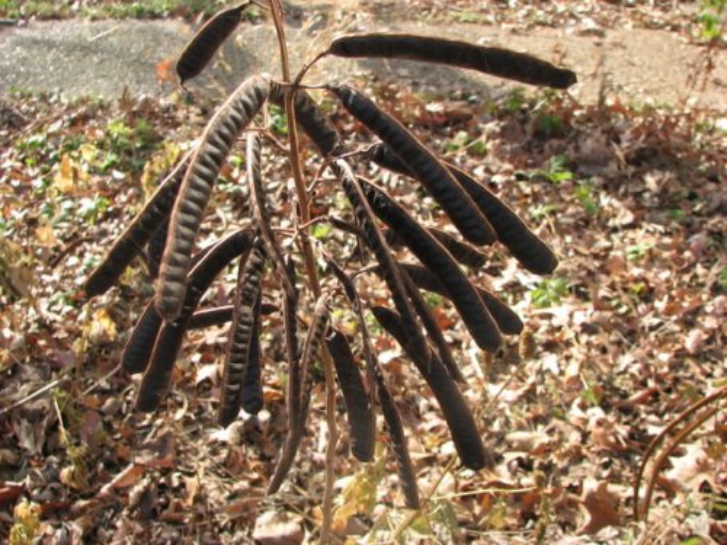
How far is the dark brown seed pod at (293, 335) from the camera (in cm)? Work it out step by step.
Opposite edges: (289, 256), (293, 414)
Real span ≈ 6.3 cm
Span in the image = √((293 - 289)² + (414 - 256)²) = 158 px
Focal length ≈ 760 px
Distance = focal length · real span / span in the image = 760 · 6.3 / 158 = 30.3 cm
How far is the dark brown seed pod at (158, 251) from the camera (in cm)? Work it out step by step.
Opposite edges: (166, 219), (151, 277)
Real span ≈ 2.8 cm
Span in the image = √((166 - 151)² + (277 - 219)²) = 60 px
Distance = focal length · real span / span in the image = 760 · 2.8 / 60 = 35.5 cm
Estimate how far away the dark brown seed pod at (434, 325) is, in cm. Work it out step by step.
Opposite edges: (399, 265), (461, 382)
Real span ≈ 5.9 cm
Span in the image = √((461 - 399)² + (382 - 265)²) = 132 px
Distance = focal length · real span / span in the image = 760 · 5.9 / 132 = 34.0 cm
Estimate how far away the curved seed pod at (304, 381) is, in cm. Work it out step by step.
Opposite edges: (325, 293), (276, 491)
Real span ≈ 8.5 cm
Span in the image = √((325 - 276)² + (491 - 293)²) = 204 px
Distance = focal length · real span / span in the image = 760 · 8.5 / 204 = 31.7 cm
